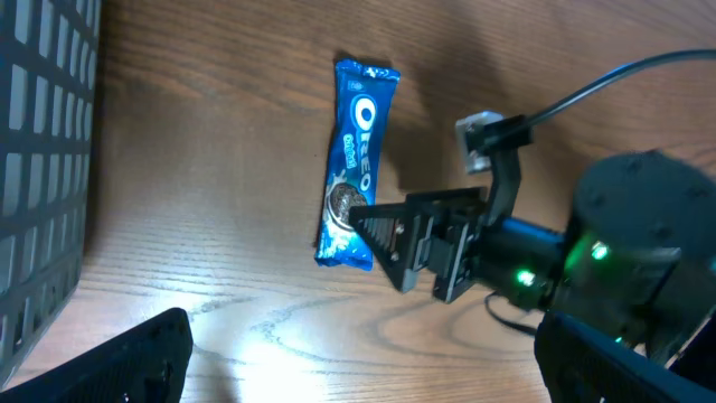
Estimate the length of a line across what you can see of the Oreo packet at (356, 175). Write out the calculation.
Real size ≈ 19.3 cm
Edge pixels: (347, 264), (368, 66)
Size in the image = √((368 − 347)² + (264 − 66)²) = 199 px
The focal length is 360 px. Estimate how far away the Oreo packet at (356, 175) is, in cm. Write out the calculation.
Distance = focal length × real size / size in the image = 360 × 19.3 / 199 = 34.9 cm
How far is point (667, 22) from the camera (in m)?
0.500
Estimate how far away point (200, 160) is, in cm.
32.6
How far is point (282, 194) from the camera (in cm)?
35.2
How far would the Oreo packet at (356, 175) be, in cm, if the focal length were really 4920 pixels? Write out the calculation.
Distance = focal length × real size / size in the image = 4920 × 19.3 / 199 = 477.2 cm
